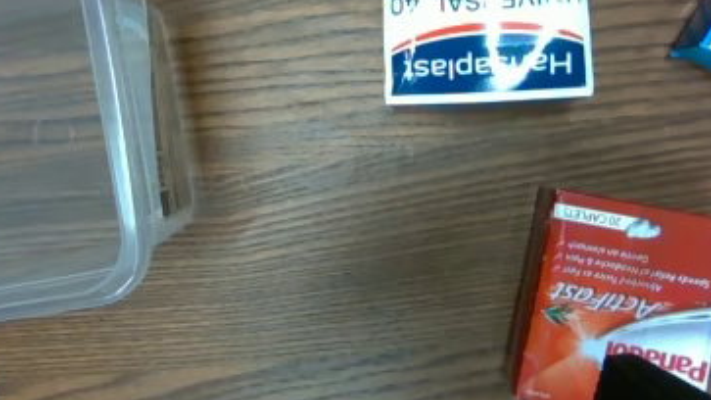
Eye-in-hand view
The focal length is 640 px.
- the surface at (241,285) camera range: 30.3 centimetres
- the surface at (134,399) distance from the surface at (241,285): 8.1 centimetres
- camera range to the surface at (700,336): 26.4 centimetres
